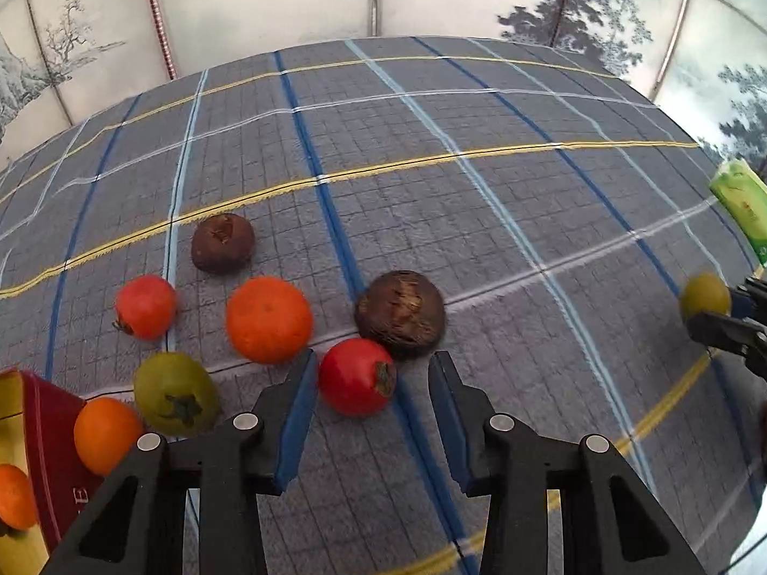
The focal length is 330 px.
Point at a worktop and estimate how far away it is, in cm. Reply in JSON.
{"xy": [479, 209], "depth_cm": 20.1}
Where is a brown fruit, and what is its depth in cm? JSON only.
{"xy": [401, 312], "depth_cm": 13.4}
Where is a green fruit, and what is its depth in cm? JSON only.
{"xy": [176, 393], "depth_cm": 10.3}
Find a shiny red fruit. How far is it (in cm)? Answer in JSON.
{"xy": [357, 377], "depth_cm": 11.6}
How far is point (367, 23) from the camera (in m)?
0.641
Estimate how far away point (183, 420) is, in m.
0.104
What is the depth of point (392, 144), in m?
0.237
